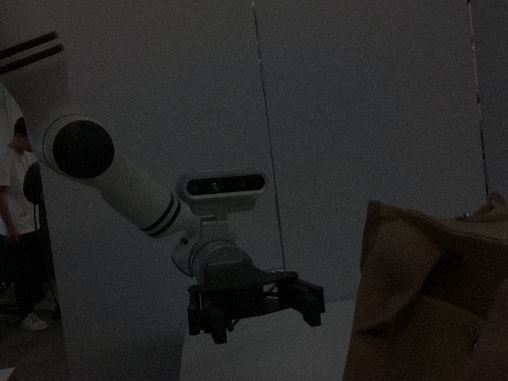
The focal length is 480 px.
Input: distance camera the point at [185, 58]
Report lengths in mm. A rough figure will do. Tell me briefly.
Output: Looks like 835mm.
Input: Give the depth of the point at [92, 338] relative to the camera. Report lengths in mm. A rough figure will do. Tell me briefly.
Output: Around 835mm.
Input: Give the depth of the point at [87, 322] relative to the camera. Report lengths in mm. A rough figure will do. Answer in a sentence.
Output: It's about 832mm away.
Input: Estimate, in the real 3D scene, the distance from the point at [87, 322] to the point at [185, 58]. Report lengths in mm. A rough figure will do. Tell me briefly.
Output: 486mm or so.
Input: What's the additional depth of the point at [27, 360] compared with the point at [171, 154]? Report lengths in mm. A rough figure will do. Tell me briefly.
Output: Close to 1267mm.
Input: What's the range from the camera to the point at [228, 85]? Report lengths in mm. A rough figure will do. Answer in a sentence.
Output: I'd estimate 847mm.
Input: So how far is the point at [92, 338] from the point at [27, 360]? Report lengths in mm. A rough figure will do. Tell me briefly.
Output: Roughly 1543mm.
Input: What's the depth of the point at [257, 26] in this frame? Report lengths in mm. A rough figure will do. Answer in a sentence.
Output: The point at [257, 26] sits about 847mm away.
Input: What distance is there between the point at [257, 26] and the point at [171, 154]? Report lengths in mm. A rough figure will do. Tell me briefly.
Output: Just about 270mm.
